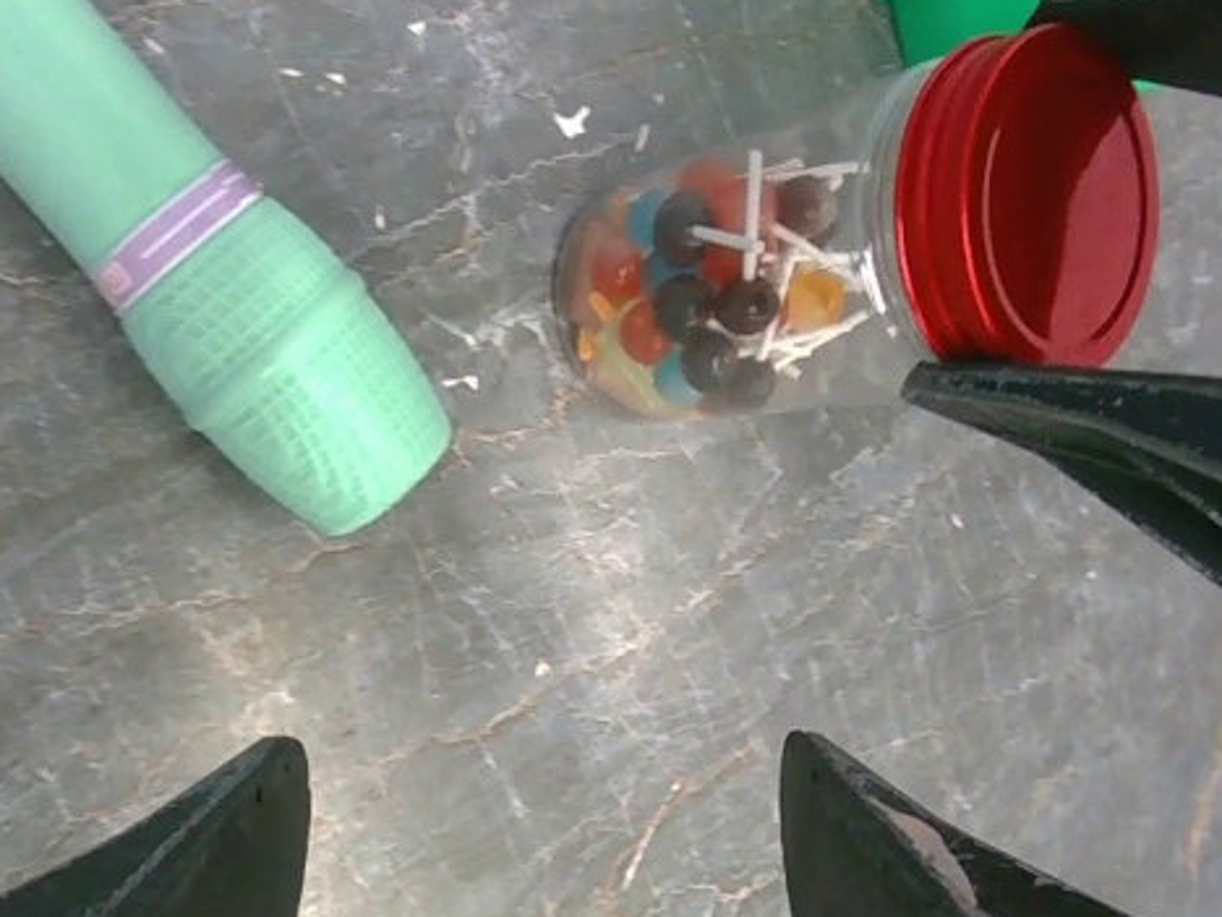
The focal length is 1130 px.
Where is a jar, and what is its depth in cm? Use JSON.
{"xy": [915, 228], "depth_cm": 19.2}
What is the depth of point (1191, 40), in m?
0.19
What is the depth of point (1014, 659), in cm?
39.7
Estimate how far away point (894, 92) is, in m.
0.20
